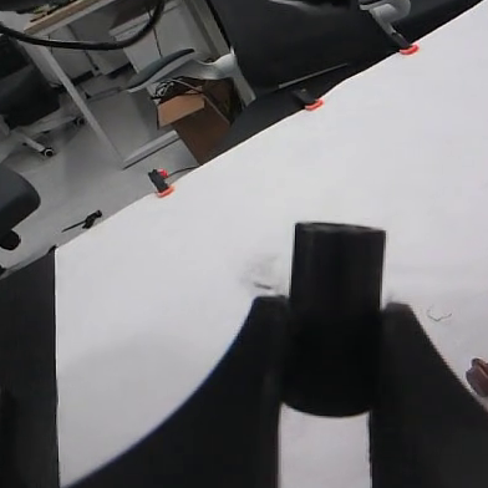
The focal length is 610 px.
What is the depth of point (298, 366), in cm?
10.6
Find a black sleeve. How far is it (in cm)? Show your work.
Location: (337, 272)
Edge pixels: (325, 416), (343, 224)
Span in the image = √((343 - 325)² + (416 - 224)²) = 193 px
Real span ≈ 3.4 cm
Distance from the camera = focal length × real span / span in the image = 610 × 3.4 / 193 = 10.7 cm
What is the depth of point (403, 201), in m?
0.487
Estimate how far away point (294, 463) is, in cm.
32.8
